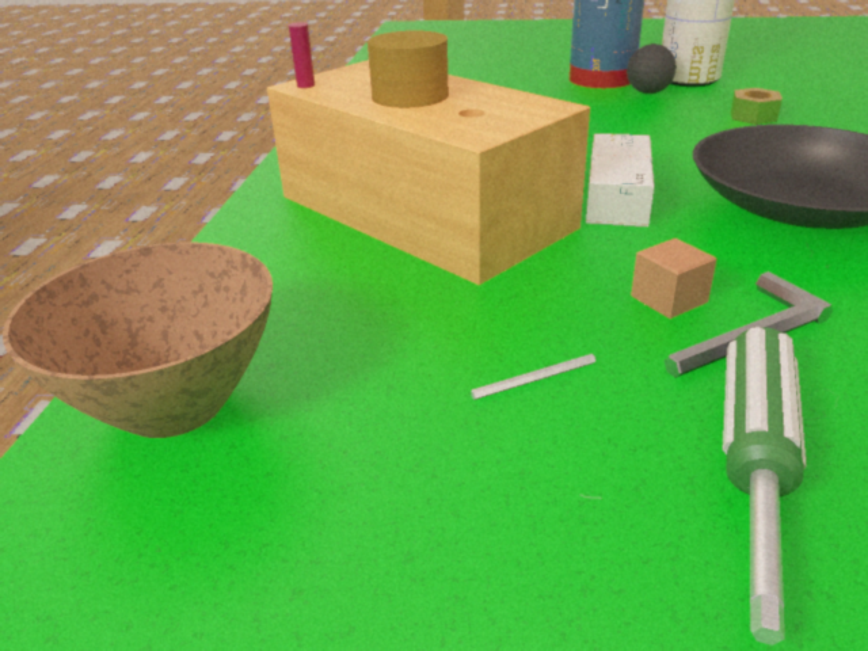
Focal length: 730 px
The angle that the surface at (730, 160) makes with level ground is 39°.
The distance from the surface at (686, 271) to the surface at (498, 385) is 10 cm.
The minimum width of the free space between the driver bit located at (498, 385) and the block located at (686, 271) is 5 cm.
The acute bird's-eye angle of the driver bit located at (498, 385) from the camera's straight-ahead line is 68°.
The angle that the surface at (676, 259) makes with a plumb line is 90°.
